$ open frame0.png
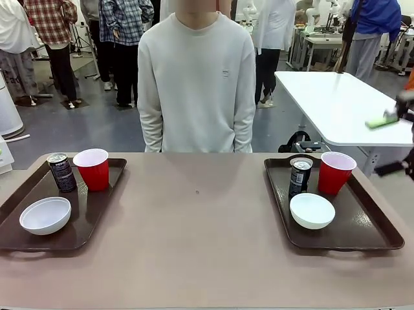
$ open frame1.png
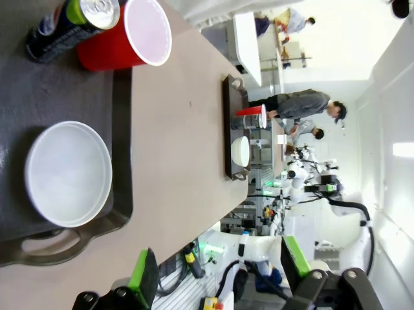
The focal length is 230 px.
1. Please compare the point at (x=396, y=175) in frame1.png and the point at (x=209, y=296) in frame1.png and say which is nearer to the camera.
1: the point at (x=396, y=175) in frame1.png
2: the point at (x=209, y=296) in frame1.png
2
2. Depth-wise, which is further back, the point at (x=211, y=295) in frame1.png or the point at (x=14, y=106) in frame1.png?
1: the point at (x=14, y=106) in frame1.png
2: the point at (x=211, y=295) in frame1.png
2
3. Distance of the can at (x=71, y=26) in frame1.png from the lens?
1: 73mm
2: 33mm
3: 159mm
3
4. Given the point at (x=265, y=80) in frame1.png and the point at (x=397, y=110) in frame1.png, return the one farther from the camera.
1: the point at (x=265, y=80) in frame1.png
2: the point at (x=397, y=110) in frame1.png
1
